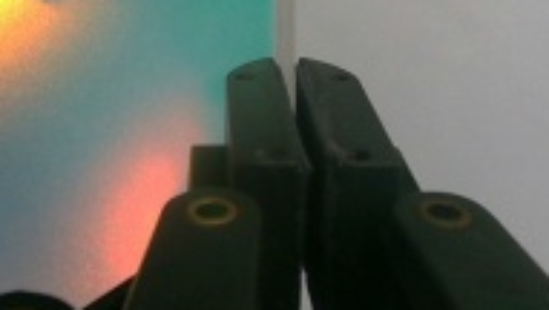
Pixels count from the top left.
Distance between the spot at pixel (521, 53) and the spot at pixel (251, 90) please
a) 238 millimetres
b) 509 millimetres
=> a)
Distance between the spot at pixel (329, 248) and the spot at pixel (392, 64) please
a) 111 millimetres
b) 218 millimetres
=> b)
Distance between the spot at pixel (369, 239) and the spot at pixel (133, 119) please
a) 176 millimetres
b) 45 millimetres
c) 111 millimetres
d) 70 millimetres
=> b)
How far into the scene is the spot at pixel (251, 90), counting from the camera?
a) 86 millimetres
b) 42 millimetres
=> a)
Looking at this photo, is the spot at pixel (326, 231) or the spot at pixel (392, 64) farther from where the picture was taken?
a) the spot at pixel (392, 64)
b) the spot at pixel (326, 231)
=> a)
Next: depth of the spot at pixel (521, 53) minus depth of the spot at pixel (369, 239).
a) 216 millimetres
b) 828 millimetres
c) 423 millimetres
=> a)
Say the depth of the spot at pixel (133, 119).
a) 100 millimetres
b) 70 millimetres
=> a)
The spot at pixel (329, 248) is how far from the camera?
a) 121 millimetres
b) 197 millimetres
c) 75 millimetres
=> c)
